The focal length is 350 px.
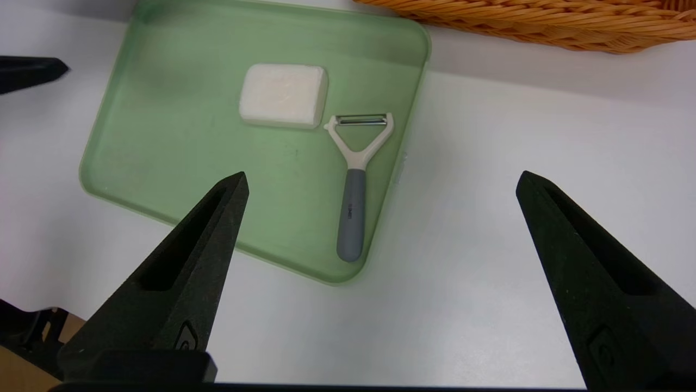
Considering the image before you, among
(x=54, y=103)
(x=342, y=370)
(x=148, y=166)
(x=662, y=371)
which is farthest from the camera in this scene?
(x=54, y=103)

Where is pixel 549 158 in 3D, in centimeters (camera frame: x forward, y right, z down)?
(30.5, 17.3, -3.5)

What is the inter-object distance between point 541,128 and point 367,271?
0.20 metres

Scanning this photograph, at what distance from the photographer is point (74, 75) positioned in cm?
47.2

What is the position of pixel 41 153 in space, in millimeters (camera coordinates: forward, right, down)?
(468, -415, -61)

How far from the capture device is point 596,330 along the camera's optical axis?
0.07m

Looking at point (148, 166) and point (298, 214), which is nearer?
point (298, 214)

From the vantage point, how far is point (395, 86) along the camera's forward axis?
0.35m

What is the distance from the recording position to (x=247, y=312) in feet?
1.18

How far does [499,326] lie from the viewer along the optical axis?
296 millimetres

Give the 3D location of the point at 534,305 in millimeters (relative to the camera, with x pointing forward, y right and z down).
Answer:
(292, 153, 89)

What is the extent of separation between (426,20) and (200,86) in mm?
262

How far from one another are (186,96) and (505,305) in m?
0.41

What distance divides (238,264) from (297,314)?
0.08 meters

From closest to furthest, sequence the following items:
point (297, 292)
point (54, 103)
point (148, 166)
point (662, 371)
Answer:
point (662, 371) → point (297, 292) → point (148, 166) → point (54, 103)

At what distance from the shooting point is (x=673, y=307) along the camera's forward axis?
2.56 inches

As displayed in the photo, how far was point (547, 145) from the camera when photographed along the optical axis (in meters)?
0.31

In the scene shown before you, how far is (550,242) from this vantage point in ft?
0.31

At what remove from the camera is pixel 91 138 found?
0.44m

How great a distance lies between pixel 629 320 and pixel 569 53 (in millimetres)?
326

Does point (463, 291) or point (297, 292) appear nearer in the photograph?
point (463, 291)

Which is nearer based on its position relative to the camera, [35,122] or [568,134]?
[568,134]

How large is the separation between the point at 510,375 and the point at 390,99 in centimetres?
26.7
